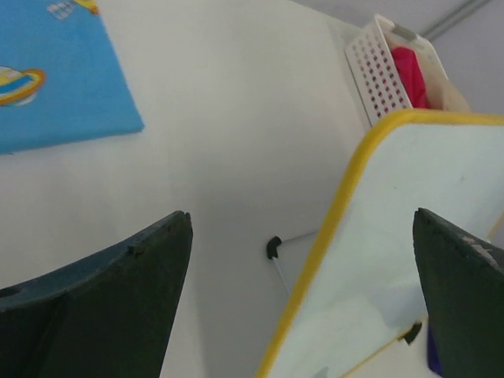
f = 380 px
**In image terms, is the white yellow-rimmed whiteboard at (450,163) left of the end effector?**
no

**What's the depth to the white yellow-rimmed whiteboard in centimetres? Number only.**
23.8

